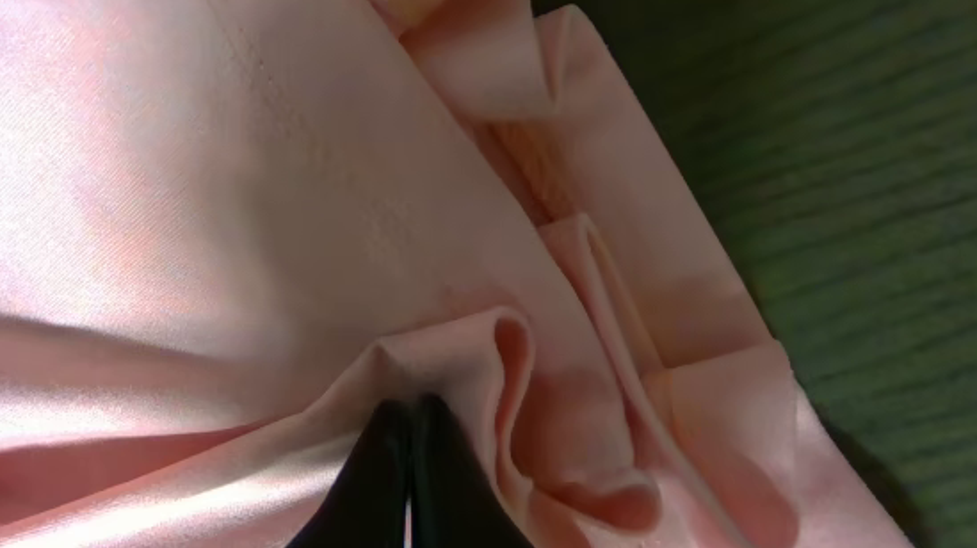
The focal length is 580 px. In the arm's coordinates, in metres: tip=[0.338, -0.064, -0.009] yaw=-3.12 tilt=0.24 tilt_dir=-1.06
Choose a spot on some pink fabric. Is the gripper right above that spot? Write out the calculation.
Pink fabric: pixel (203, 182)
Going straight down, the gripper lands at: (412, 431)
Offset right in the image ≈ -0.035 m
Offset up in the image ≈ 0.043 m
Image right, in the arm's axes = (cos(yaw), sin(yaw)) = (cos(-3.12), sin(-3.12)) = (-1.000, -0.022)
Image up, in the arm's axes = (-sin(yaw), cos(yaw)) = (0.022, -1.000)
Move = offset right · image right + offset up · image up = -0.035 · (-1.000, -0.022) + 0.043 · (0.022, -1.000) = (0.036, -0.042) m
Goal = tip + move = (0.338, -0.064) + (0.036, -0.042) = (0.374, -0.106) m
Distance to move = √(0.036² + (-0.042)²) = 0.055 m
Lined up (within 0.02 m)? 0.055 ≥ 0.02, so no
